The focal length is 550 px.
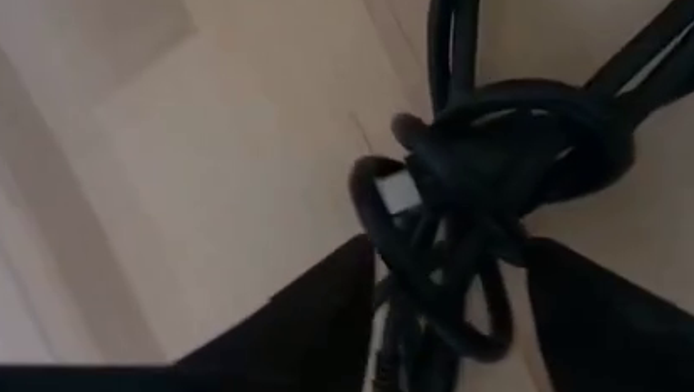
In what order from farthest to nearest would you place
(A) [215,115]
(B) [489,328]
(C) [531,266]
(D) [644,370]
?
(A) [215,115]
(B) [489,328]
(C) [531,266]
(D) [644,370]

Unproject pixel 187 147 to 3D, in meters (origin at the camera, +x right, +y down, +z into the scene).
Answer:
(-0.044, -0.014, 0.159)

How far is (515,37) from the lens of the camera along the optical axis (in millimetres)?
112

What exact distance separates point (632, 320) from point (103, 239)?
0.161 m

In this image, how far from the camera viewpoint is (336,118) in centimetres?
13.6

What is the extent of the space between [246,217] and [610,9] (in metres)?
0.105

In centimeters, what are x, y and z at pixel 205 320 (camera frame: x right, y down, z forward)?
(-4.1, 3.7, 17.0)

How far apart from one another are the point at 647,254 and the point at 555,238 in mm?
20

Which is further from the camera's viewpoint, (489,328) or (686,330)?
(489,328)

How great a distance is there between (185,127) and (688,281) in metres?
0.132

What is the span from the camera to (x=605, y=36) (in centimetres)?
10.4

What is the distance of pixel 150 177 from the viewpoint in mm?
167

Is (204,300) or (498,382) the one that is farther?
(204,300)

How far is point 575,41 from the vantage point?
107 mm

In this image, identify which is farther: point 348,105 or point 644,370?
point 348,105

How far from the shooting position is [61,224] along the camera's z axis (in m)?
0.189

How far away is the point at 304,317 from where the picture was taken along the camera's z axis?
0.072 metres

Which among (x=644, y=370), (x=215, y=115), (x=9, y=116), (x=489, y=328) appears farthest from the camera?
(x=9, y=116)

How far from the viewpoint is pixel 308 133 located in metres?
0.140

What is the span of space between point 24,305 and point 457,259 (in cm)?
16.9

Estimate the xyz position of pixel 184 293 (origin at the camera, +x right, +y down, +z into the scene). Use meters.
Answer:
(-0.048, 0.029, 0.171)

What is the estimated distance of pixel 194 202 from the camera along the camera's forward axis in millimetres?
162

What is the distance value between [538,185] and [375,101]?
1.81 inches
